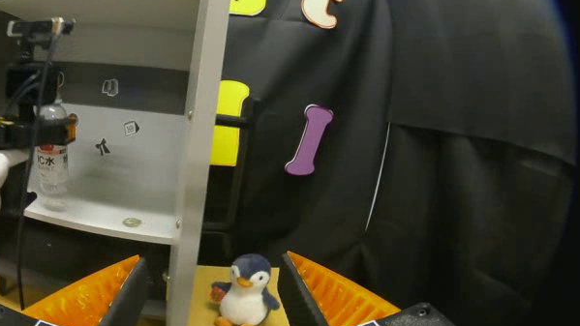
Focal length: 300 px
Q1. Who is nearer to the camera, point 272,318 or point 321,103?
A1. point 272,318

Q2. Who is nearer to the camera, point 289,196 or the penguin toy seen at 245,292?
A2. the penguin toy seen at 245,292

Q3. Who is nearer to the camera, point 249,322 or the small round disc seen at 132,222?
A3. the small round disc seen at 132,222

